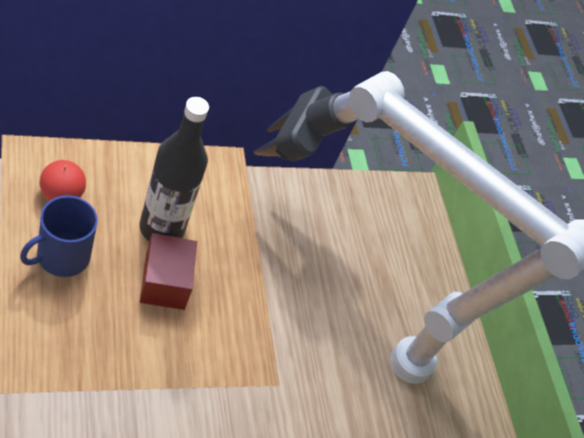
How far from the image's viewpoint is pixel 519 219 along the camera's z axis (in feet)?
3.79

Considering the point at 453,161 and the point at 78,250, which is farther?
the point at 78,250

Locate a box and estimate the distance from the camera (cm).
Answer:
(168, 272), 138.6 cm

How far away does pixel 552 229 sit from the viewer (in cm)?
113.3

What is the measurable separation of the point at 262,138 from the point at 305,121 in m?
0.78

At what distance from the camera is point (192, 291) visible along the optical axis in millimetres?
1455

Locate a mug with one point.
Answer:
[65, 225]

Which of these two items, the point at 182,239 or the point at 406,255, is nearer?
the point at 182,239

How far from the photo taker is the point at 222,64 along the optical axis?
6.321 ft

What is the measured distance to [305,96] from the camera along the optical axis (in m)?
1.43

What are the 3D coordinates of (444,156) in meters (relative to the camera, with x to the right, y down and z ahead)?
(0.201, -0.082, 1.214)

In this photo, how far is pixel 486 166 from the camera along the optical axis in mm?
1194

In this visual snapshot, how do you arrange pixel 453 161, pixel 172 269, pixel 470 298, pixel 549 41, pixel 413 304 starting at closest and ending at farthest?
1. pixel 453 161
2. pixel 470 298
3. pixel 172 269
4. pixel 413 304
5. pixel 549 41

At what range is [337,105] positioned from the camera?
1332 millimetres

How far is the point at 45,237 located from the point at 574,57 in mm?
2255

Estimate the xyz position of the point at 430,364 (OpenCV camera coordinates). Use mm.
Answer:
(218, 229, 1457)

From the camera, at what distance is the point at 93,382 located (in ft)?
4.35

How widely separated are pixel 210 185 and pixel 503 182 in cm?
57.6

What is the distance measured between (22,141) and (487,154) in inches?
61.59
